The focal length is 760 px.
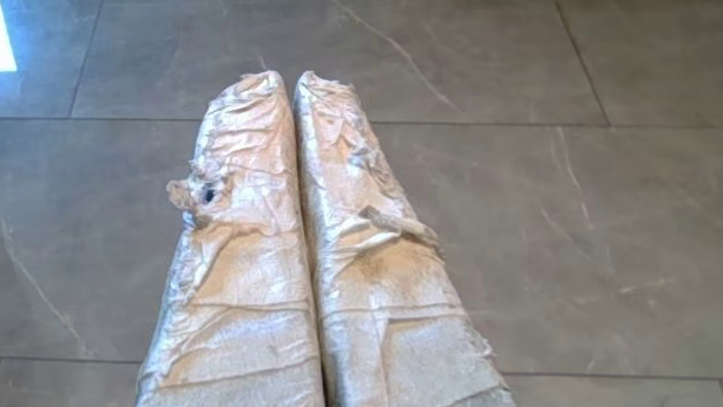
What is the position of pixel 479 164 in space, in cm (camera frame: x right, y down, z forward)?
(15.9, -5.8, 113.5)

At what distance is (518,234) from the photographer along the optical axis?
1060 millimetres

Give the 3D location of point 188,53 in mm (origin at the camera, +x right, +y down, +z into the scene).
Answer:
(-294, -251, 1234)

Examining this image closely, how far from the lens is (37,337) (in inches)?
33.95

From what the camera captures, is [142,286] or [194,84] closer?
[142,286]

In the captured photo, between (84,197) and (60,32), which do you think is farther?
(60,32)

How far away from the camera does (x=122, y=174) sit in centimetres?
104.4

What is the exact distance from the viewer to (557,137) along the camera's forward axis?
1191mm

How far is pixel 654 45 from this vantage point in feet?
4.491

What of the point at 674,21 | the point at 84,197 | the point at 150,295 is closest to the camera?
the point at 150,295

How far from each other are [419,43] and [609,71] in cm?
30.6

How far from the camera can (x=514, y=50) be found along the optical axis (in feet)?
4.337

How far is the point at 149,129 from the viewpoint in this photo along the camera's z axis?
3.631ft

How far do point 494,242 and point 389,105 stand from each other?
28.4cm

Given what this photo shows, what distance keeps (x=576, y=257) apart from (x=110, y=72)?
74.5cm

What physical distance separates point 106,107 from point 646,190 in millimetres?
792

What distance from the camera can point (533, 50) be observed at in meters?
1.327

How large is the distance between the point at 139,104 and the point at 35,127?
163 millimetres

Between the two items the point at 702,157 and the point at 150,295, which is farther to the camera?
the point at 702,157

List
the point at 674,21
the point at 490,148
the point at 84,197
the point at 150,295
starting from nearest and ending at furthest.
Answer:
the point at 150,295
the point at 84,197
the point at 490,148
the point at 674,21

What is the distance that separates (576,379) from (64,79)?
848 mm

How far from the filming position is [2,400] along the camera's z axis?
0.808 metres

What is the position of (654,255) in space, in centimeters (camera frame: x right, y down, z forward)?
(36.4, 6.3, 106.5)
